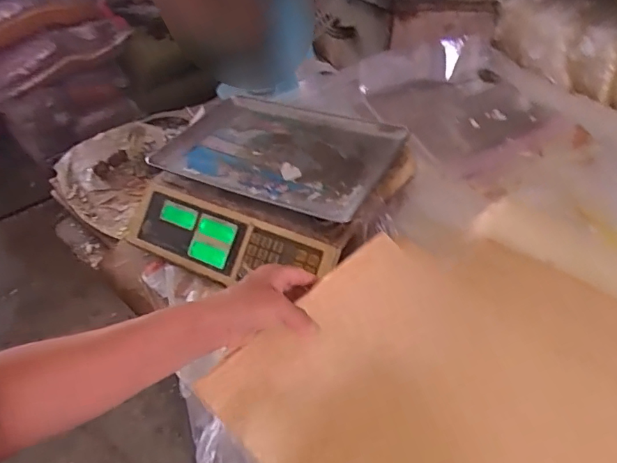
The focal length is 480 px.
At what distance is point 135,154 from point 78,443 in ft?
1.999

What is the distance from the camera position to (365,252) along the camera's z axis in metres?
0.544

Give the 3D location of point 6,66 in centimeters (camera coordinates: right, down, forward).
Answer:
(-89.1, -48.7, 139.7)

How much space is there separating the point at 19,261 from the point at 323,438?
49.65 inches

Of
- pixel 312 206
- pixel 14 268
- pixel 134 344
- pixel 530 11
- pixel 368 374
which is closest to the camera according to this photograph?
pixel 134 344

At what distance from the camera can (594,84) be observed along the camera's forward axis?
0.922 metres

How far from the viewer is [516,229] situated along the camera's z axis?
665 millimetres

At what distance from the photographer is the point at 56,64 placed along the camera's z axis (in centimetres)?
146.8

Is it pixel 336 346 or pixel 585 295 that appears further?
pixel 585 295

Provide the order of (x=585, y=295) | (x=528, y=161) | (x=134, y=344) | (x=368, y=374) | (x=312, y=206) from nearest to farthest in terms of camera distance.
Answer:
(x=134, y=344), (x=368, y=374), (x=585, y=295), (x=312, y=206), (x=528, y=161)

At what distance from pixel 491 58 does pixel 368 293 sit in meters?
0.765

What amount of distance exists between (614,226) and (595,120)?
32.4 centimetres

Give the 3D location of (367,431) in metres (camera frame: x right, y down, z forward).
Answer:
(0.053, 0.181, 0.433)

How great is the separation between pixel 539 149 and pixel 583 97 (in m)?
0.217

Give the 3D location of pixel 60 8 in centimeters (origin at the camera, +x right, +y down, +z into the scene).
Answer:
(-74.7, -67.1, 142.7)

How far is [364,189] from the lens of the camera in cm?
62.5

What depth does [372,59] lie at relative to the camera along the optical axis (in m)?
0.947

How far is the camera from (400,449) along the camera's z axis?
1.389 ft

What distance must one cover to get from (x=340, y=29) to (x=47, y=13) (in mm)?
938

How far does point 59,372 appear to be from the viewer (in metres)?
0.385

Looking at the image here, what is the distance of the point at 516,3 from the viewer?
0.994 metres

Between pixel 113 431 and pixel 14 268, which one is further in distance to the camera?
pixel 14 268

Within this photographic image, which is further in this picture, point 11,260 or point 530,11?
point 11,260
